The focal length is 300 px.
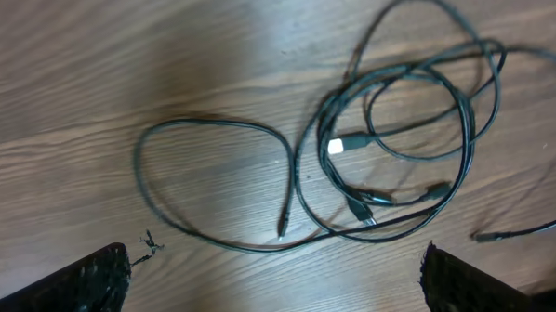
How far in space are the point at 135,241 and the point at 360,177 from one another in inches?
9.81

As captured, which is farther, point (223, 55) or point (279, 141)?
point (279, 141)

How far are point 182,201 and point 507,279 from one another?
424 mm

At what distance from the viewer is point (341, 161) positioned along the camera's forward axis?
0.306m

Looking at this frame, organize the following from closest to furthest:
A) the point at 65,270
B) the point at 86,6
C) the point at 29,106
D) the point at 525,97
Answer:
the point at 65,270, the point at 86,6, the point at 29,106, the point at 525,97

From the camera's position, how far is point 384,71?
27.5cm

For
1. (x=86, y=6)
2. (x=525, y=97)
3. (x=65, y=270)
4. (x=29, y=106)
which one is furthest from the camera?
(x=525, y=97)

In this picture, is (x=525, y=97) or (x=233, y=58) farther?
(x=525, y=97)

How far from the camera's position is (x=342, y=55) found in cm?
26.7

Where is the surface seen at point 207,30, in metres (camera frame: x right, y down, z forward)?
(-0.058, -0.105, 0.251)

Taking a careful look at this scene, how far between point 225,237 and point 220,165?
86mm

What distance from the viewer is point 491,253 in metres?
0.373

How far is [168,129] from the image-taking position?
28.0cm

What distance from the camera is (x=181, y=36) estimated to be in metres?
0.251

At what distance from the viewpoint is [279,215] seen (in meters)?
0.325

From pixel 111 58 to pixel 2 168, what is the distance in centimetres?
15.4

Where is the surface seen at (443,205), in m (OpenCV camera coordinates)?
(0.182, 0.055, 0.329)

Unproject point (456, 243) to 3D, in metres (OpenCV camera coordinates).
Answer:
(0.215, 0.106, 0.362)

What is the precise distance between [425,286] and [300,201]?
0.226m

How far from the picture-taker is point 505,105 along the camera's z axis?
0.976 ft

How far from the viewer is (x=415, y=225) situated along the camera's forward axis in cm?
34.5

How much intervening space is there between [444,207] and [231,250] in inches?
9.62

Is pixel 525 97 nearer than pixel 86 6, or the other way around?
pixel 86 6
